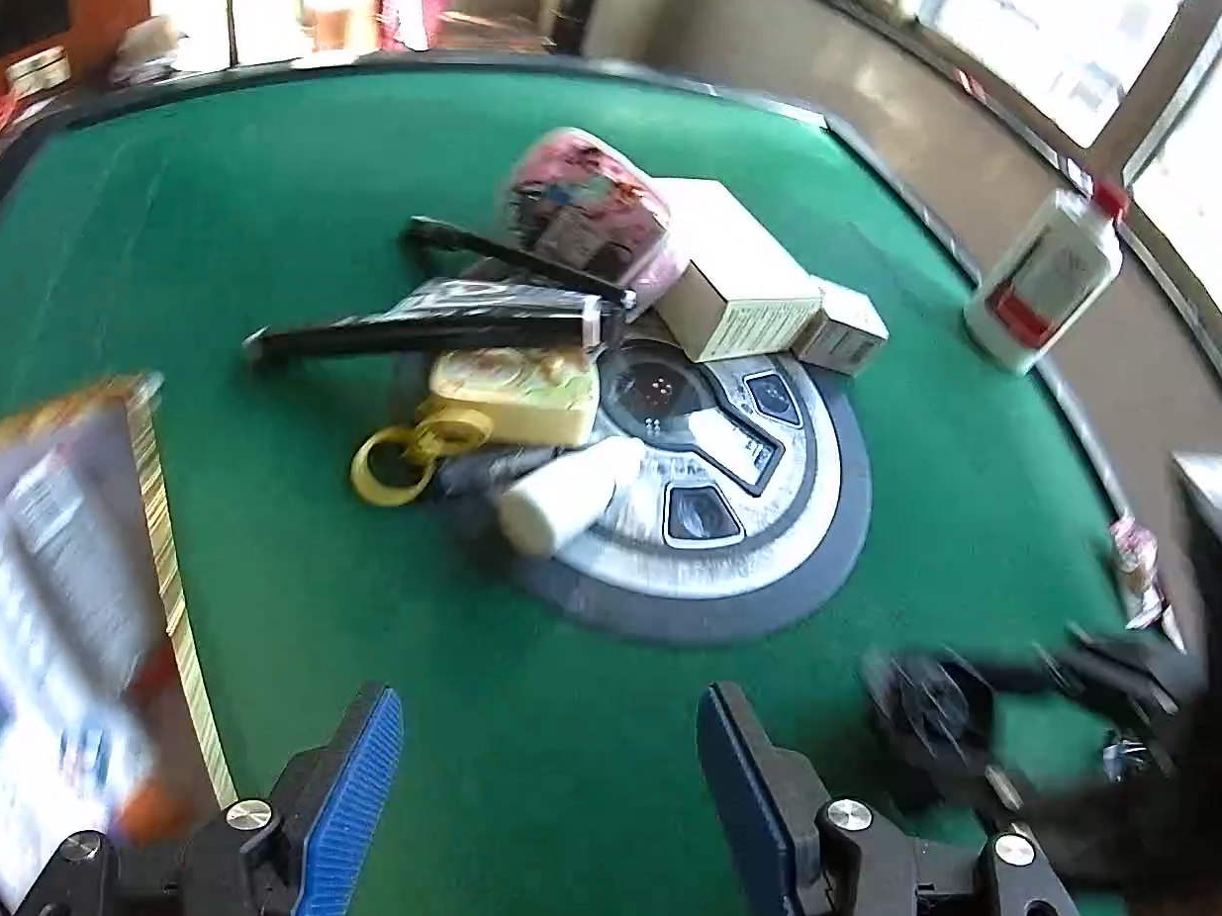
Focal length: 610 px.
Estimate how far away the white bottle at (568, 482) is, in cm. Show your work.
Real size ≈ 2.5 cm
Endpoints: (552, 461), (596, 518)
Apparent size = √((596 - 552)² + (518 - 461)²) = 72 px
Depth = focal length × real size / apparent size = 610 × 2.5 / 72 = 21.2 cm
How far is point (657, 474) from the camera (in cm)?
24.3
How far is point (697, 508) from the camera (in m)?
0.241
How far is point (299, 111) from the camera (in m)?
0.340
